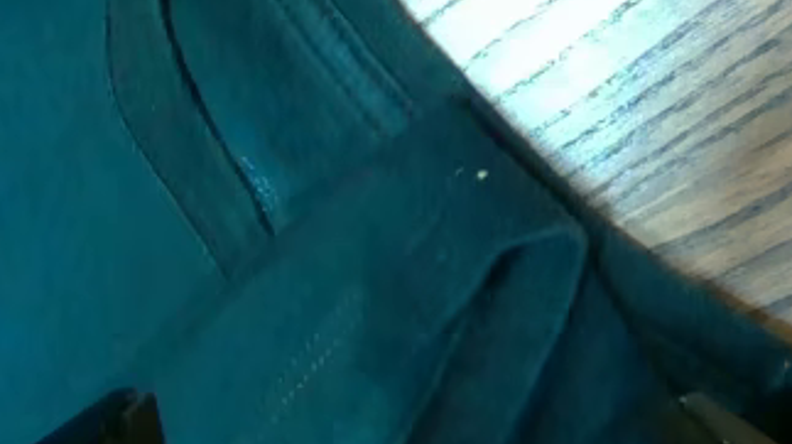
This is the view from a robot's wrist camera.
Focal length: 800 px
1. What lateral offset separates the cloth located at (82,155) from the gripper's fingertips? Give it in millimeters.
My estimate is 73 mm left.
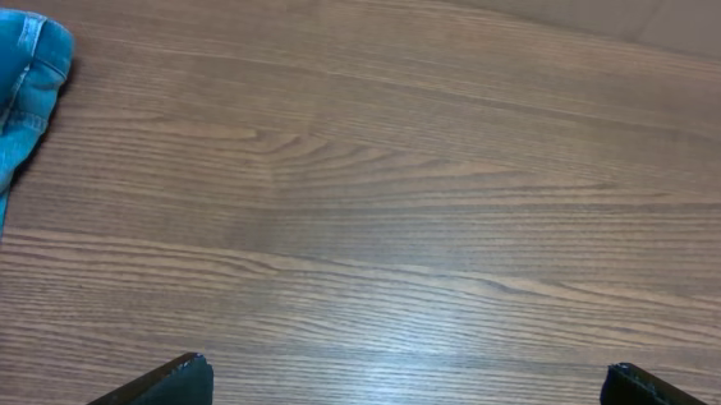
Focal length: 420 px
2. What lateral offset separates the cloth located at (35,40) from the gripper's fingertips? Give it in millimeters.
My estimate is 295 mm left.
